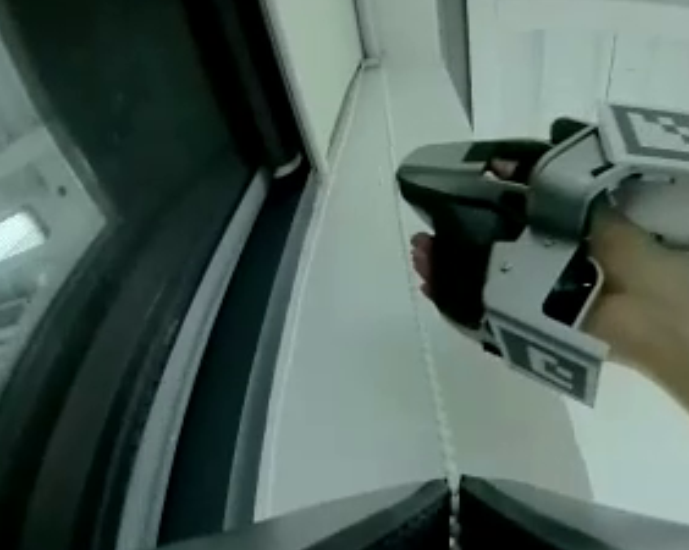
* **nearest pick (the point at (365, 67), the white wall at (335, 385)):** white wall at (335, 385)
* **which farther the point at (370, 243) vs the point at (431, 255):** point at (370, 243)
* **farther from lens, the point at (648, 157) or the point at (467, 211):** point at (467, 211)
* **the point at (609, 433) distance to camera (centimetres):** 162.2
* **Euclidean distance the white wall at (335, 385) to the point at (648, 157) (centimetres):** 27.4
